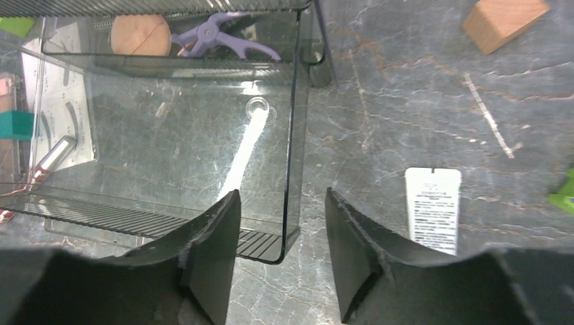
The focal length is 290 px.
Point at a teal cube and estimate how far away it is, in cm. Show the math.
Location: (17, 121)
Endpoints: (15, 139), (17, 111)
Span in pixels = √((17 − 15)² + (139 − 111)²) = 28 px
Physical span ≈ 2.9 cm
Depth = focal length × physical span ÷ span in pixels = 290 × 2.9 ÷ 28 = 30.0 cm
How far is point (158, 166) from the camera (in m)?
0.276
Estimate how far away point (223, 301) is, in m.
0.105
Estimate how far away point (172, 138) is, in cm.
27.4
